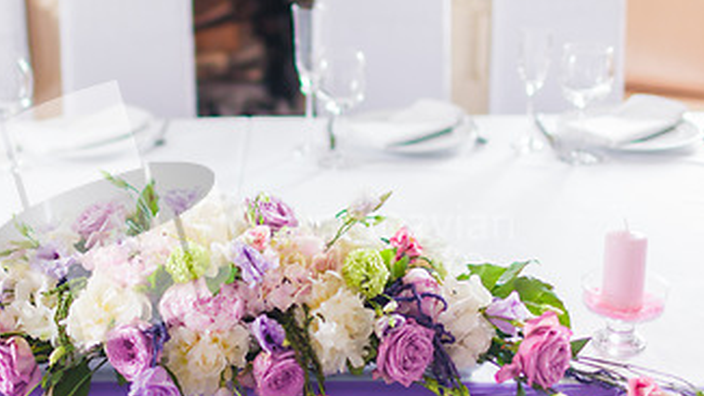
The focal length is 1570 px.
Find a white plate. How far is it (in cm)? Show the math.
Pixel: (438, 141)
Opposite edges: (388, 152), (475, 130)
Size in the image = √((475 - 388)² + (152 - 130)²) = 90 px
Physical size ≈ 16.1 cm
Depth = focal length · physical size / size in the image = 1570 · 16.1 / 90 = 280.9 cm
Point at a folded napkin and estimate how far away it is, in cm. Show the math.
Pixel: (81, 130)
Opposite edges: (14, 137), (152, 120)
Size in the image = √((152 - 14)² + (137 - 120)²) = 139 px
Physical size ≈ 24.5 cm
Depth = focal length · physical size / size in the image = 1570 · 24.5 / 139 = 276.7 cm
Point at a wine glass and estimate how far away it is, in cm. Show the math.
Pixel: (306, 61)
Opposite edges: (304, 3), (308, 154)
Size in the image = √((308 - 304)² + (154 - 3)²) = 151 px
Physical size ≈ 26.9 cm
Depth = focal length · physical size / size in the image = 1570 · 26.9 / 151 = 279.7 cm
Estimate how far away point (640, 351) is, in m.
2.15
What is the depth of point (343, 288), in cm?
201.3
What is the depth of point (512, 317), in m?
2.05
